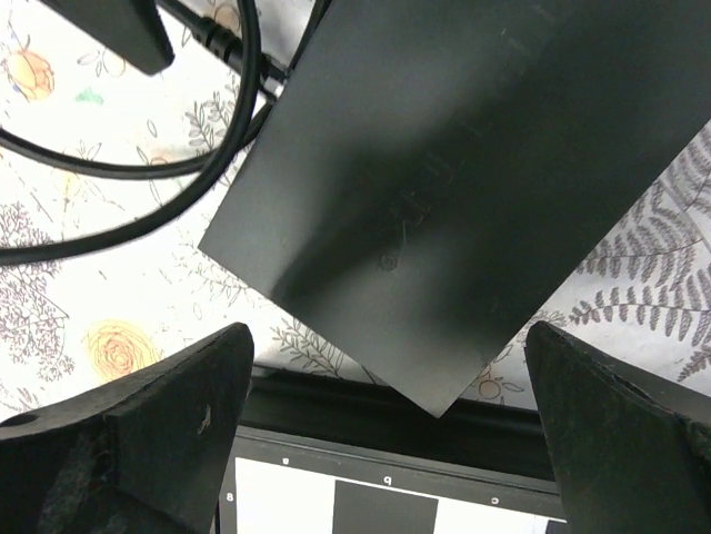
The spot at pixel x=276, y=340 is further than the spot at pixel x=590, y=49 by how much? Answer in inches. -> About 3.1in.
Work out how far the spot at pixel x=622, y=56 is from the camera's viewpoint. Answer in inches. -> About 4.6in.
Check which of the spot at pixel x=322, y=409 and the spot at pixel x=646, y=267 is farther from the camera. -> The spot at pixel x=322, y=409.
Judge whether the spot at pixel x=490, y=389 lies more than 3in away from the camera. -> Yes.
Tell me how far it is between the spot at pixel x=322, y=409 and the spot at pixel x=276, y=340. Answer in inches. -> About 1.4in.
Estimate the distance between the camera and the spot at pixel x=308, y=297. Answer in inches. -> About 6.2in.
